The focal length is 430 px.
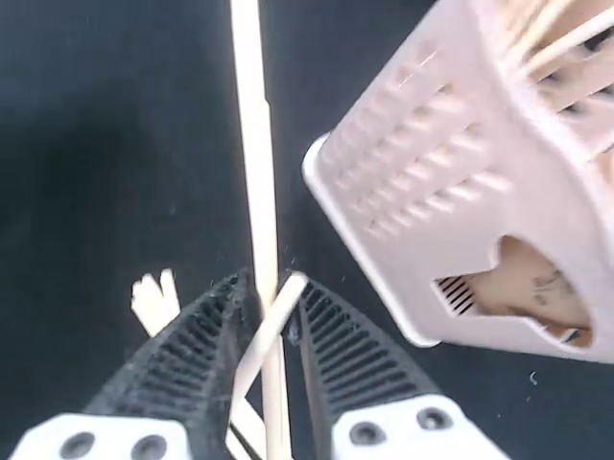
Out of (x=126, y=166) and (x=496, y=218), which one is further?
(x=126, y=166)

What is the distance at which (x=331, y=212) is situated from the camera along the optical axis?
261 mm

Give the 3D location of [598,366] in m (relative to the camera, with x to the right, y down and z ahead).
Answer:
(0.198, 0.096, 0.303)

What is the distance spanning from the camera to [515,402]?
0.914 ft

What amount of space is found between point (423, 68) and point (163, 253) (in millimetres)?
159

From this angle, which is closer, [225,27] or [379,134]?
[379,134]

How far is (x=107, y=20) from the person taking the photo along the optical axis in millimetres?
249

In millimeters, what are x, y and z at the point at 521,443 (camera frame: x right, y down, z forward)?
(129, 135, 274)

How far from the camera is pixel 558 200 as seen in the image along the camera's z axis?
138 mm

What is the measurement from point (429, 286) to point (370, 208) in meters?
0.050

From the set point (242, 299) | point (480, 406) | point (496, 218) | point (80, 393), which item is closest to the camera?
point (242, 299)

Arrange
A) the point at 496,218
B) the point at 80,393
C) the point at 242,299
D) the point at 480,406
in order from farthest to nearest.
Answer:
the point at 480,406, the point at 80,393, the point at 496,218, the point at 242,299

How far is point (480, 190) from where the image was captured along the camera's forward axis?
0.522 ft

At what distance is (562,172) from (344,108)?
173mm

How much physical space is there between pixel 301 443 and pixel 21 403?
13.7 centimetres

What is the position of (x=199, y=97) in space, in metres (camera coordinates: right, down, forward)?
(-0.069, -0.079, 0.256)

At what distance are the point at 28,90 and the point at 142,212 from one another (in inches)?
3.43

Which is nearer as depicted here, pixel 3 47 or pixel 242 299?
pixel 242 299

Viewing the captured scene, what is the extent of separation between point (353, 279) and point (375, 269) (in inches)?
0.57

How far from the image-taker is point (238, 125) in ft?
0.853

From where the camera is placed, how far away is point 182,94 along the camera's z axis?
0.254 metres

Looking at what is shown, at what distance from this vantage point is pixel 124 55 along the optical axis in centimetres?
24.8

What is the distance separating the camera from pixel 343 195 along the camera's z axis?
0.798ft
